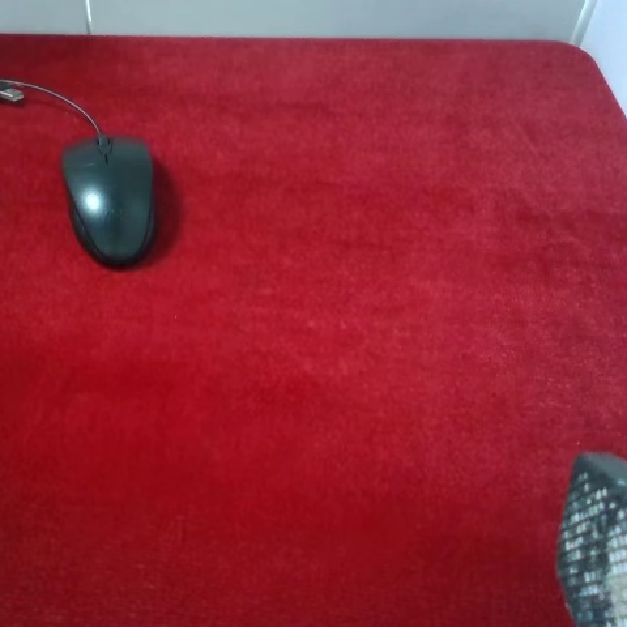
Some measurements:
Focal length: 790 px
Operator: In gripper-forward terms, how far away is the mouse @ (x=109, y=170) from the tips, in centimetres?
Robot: 38.4
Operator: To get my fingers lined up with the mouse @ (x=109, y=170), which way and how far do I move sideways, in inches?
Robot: left: 2.7
